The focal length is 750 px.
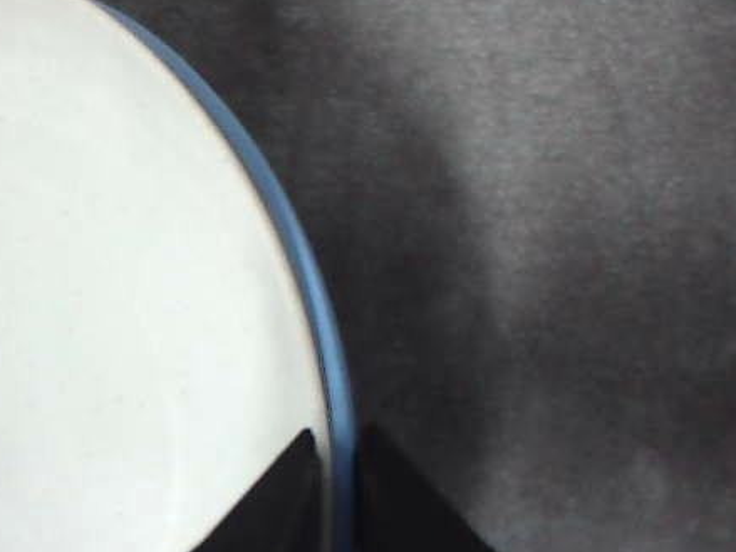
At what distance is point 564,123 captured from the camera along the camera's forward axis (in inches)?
6.07

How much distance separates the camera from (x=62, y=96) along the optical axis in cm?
15.1

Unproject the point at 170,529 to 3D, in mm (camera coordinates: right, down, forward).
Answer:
(-38, 48, 144)

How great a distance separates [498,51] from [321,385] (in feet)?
0.278

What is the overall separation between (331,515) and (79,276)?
0.077 metres

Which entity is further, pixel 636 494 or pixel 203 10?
pixel 203 10

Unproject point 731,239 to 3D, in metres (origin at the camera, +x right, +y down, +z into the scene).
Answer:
(0.066, -0.007, 0.141)

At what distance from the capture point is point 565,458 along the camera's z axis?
14.5 cm

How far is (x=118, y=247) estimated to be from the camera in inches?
5.89

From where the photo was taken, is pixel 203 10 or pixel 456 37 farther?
pixel 203 10

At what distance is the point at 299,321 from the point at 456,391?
1.79 inches

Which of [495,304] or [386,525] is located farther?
[495,304]

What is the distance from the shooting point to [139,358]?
0.148m

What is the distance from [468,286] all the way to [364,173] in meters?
0.034

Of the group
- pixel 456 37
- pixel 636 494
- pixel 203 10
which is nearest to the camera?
pixel 636 494

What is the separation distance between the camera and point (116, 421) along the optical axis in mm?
148

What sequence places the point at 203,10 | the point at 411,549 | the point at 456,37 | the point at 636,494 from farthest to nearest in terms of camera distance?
the point at 203,10, the point at 456,37, the point at 636,494, the point at 411,549

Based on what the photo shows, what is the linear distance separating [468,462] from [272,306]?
50 millimetres

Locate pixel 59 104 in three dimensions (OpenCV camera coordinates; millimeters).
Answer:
(-63, -35, 152)

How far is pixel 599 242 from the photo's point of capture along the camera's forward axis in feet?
0.487

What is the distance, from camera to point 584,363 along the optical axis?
146mm

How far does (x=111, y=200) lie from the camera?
0.150 metres

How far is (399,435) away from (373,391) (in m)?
0.010
